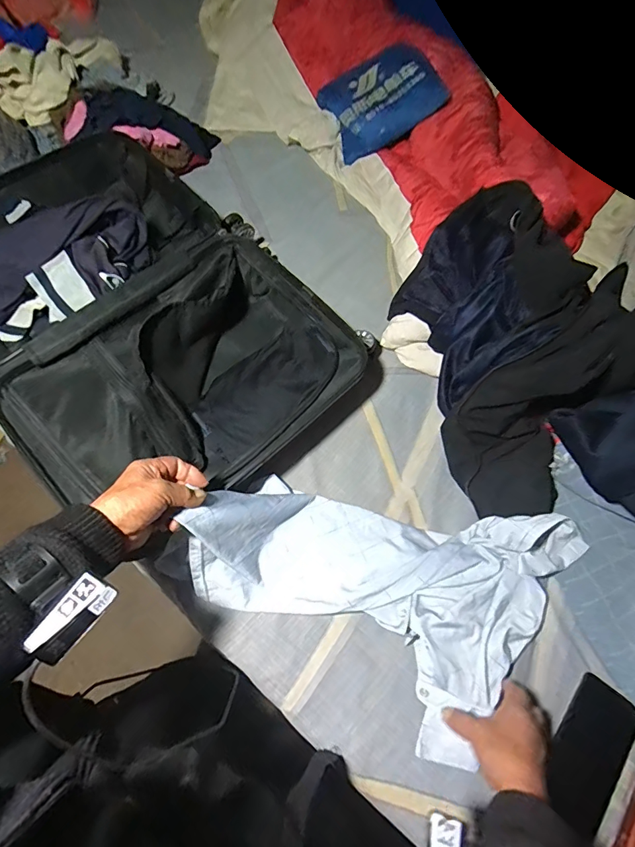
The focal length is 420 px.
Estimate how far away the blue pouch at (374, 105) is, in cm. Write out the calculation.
Edges: (341, 151), (447, 87)
True size ~ 27.1 cm
Size in pixels = sqrt((447 - 341)**2 + (151 - 87)**2) = 124 px
Distance from the camera = focal length * true size / size in pixels = 420 * 27.1 / 124 = 91.8 cm
